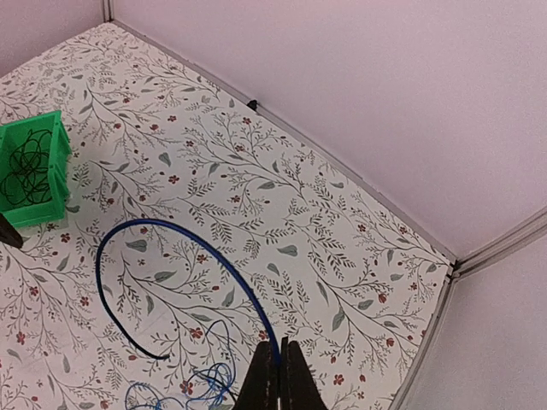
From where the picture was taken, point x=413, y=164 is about 0.47 meters away.
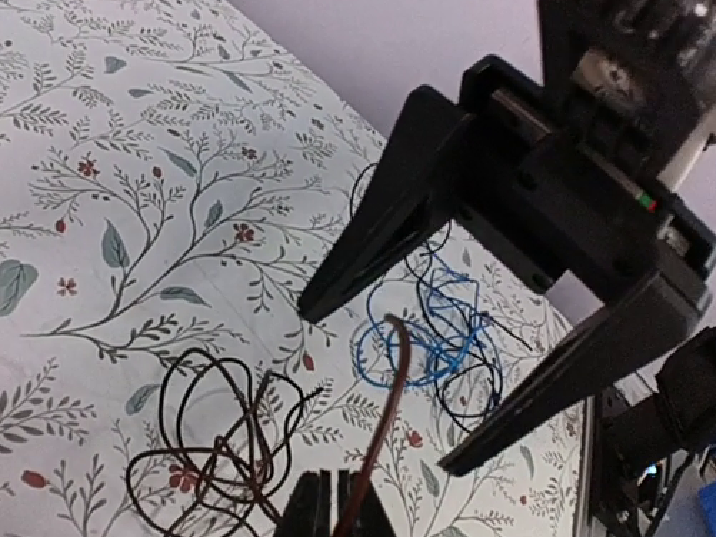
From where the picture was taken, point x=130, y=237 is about 0.24 meters away.
